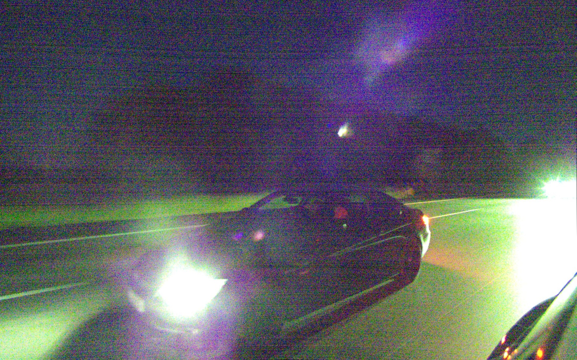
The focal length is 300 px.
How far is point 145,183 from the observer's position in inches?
864

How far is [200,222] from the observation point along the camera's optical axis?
1009 centimetres

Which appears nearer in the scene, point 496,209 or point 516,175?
point 496,209

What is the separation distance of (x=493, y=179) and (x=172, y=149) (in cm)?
8387

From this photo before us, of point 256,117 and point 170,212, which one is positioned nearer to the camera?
point 170,212

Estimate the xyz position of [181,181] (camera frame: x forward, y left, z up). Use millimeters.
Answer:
(22782, 7917, -348)

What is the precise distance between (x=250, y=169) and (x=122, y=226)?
17616 mm

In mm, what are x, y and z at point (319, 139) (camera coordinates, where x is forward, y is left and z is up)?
(30988, -3590, 3762)

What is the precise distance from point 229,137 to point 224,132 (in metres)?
3.59

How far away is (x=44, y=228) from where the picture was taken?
355 inches

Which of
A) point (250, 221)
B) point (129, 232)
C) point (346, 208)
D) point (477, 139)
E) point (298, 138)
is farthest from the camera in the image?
point (477, 139)

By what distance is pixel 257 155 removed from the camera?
85.7 feet

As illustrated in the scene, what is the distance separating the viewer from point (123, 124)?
23561mm

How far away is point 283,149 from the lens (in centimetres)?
2738

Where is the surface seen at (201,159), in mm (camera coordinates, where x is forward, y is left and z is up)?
(24219, 6735, 1343)

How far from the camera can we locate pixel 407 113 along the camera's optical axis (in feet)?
148

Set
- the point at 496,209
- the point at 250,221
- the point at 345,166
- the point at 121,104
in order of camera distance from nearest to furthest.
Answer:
the point at 250,221
the point at 496,209
the point at 121,104
the point at 345,166

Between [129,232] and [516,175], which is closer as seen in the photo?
[129,232]

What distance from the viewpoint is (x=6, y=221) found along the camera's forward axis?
31.7 feet

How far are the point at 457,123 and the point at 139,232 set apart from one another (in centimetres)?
7689

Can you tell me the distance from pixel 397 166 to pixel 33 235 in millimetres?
39196

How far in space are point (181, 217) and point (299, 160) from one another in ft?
63.8

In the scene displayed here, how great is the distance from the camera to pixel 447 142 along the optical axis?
199 ft
